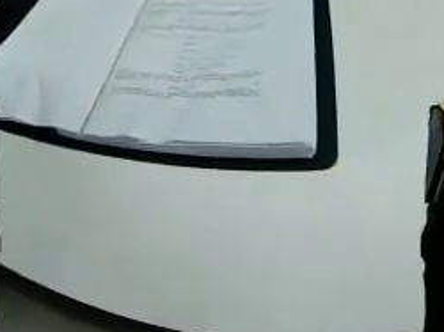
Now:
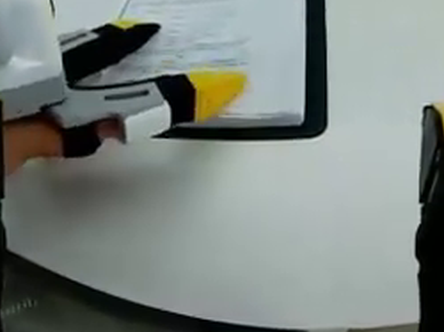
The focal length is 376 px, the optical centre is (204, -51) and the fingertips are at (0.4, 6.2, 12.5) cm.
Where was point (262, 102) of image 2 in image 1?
[273, 134]
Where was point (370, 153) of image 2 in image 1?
[375, 183]
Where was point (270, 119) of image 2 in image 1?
[282, 151]
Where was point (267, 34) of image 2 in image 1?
[277, 68]
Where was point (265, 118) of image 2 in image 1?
[277, 148]
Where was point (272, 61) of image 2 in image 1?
[283, 94]
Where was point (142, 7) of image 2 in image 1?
[150, 31]
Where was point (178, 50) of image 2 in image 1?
[188, 78]
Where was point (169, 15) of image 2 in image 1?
[177, 40]
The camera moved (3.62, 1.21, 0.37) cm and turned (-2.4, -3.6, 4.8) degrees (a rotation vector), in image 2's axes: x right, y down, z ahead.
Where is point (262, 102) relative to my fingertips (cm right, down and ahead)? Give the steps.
Match in image 1: (273, 134)
Lens distortion: too large to triangulate
Estimated depth ≈ 23.4 cm
Right of the camera ≈ 3.9 cm
Down from the camera ≈ 10.3 cm
Offset = (right, down, depth) - fingertips = (3.9, 10.3, 23.4) - (0.4, 6.2, 12.5) = (3.5, 4.1, 10.9) cm
Is that point where the fingertips would close? no
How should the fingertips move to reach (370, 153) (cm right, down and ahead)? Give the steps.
Match in image 1: (375, 183)
Lens distortion: too large to triangulate
Estimated depth ≈ 18.5 cm
Right of the camera ≈ 9.9 cm
Down from the camera ≈ 12.3 cm
Offset = (right, down, depth) - fingertips = (9.9, 12.3, 18.5) - (0.4, 6.2, 12.5) = (9.5, 6.1, 6.0) cm
Is that point where the fingertips would close? no
